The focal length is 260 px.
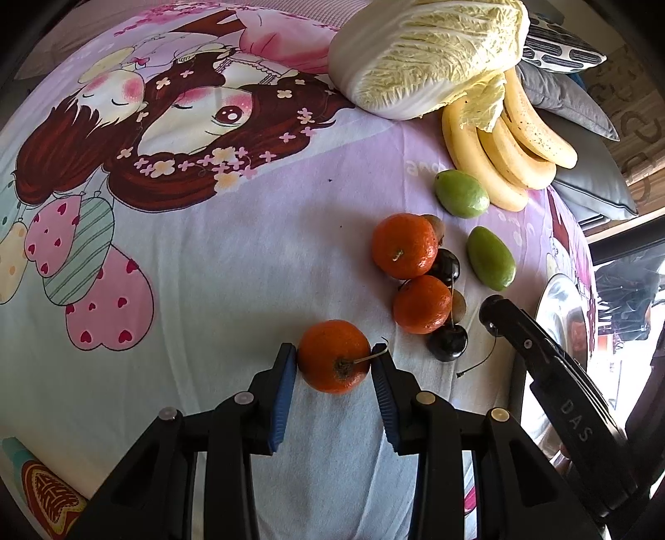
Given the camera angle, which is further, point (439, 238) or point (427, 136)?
point (427, 136)

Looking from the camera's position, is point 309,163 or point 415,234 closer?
point 415,234

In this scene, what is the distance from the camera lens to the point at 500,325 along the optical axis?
0.13 m

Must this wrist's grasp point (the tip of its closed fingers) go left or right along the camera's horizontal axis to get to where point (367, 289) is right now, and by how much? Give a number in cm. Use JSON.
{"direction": "right", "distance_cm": 2.2}

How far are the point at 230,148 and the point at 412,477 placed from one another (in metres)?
0.26

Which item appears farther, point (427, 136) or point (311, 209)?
point (427, 136)

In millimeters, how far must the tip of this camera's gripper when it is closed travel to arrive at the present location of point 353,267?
53

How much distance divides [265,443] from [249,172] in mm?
146

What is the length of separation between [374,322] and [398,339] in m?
0.02

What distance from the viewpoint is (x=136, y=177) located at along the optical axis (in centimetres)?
11.8

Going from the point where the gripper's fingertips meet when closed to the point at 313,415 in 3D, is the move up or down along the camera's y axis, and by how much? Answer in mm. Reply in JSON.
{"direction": "down", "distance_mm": 37}

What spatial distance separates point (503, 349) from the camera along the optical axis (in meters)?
0.19

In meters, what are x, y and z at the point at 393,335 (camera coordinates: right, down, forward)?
(0.039, 0.031, 0.154)

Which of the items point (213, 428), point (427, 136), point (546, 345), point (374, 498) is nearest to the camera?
point (213, 428)

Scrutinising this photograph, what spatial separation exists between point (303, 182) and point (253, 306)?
8.3 cm

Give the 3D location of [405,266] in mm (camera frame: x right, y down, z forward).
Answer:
(42, -11, 139)

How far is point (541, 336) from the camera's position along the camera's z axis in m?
0.10

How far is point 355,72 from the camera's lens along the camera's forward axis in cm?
14.3

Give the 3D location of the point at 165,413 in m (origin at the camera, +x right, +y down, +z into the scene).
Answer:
(-0.056, 0.043, 0.065)

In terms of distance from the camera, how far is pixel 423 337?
0.529 feet

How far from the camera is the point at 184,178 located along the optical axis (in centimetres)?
12.9

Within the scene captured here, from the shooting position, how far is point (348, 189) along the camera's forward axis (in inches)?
6.40

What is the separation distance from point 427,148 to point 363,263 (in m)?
0.14

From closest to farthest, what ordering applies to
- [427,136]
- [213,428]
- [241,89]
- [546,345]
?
[213,428] → [546,345] → [241,89] → [427,136]

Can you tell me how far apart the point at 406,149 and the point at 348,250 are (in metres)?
0.11

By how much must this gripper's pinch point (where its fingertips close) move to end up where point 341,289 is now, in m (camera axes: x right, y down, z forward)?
(0.006, -0.033, 0.017)

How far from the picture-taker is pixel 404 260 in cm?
13.7
